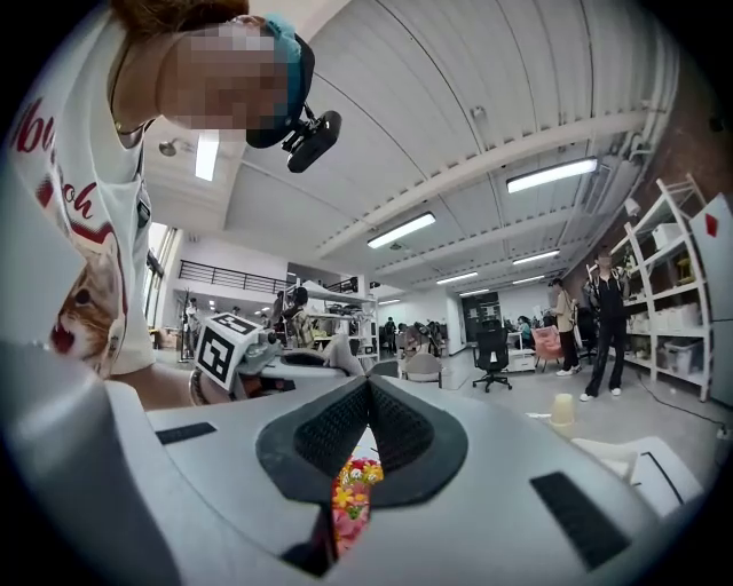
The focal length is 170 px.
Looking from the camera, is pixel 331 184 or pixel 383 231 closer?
pixel 331 184

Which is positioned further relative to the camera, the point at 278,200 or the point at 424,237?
the point at 424,237

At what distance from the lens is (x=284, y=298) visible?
3171mm

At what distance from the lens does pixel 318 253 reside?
3.733 meters

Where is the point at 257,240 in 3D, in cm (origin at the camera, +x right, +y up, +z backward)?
(-228.0, 99.5, -305.8)

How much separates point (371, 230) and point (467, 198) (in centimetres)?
174.3

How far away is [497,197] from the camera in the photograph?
2160mm

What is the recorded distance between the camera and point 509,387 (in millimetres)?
2084

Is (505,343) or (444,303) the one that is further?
(444,303)

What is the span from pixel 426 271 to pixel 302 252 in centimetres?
336.0

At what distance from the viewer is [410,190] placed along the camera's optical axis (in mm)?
2156

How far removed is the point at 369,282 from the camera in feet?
15.736

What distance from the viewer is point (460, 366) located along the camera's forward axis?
396.2 centimetres

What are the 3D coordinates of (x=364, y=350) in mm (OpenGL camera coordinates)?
(-114, -1377, -3765)

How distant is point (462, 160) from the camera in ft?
5.405

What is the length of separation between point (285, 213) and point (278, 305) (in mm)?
1760

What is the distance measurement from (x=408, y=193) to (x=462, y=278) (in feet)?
11.920
